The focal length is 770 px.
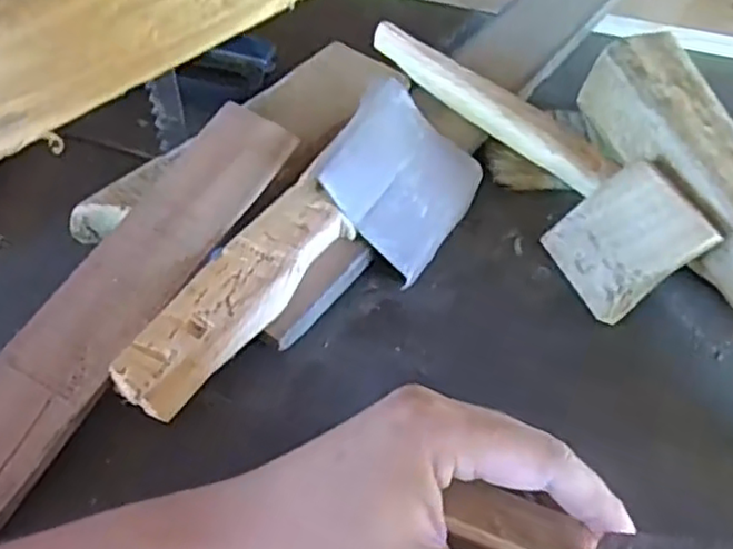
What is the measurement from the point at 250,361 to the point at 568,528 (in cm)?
16.3

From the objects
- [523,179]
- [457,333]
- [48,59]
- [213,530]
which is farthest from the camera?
[523,179]

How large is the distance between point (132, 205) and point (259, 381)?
0.109m

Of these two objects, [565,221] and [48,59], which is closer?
[48,59]

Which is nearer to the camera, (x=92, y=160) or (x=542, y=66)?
(x=92, y=160)

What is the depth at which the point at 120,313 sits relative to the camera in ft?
1.149

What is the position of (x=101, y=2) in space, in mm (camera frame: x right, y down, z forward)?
(-41, -42, 118)

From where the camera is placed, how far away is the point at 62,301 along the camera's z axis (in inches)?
13.84

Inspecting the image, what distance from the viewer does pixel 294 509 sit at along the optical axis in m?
0.248

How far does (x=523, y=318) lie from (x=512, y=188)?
0.090 metres

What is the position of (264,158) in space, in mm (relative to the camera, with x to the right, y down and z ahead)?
(-52, -60, 393)

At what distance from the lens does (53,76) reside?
12.1cm

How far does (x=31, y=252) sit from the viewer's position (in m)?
0.399

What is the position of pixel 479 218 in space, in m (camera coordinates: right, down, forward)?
(0.064, -0.032, 0.433)

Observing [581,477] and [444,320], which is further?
[444,320]

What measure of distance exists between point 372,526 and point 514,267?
20.1 centimetres

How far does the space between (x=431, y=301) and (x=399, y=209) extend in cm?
5.0

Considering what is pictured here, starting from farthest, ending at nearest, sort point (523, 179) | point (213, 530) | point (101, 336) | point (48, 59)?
point (523, 179) → point (101, 336) → point (213, 530) → point (48, 59)

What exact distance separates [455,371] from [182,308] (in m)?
0.135

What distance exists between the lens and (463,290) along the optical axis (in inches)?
15.84

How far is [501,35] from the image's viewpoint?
475mm

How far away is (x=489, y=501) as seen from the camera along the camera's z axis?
10.42 inches

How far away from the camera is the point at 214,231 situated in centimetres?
37.2
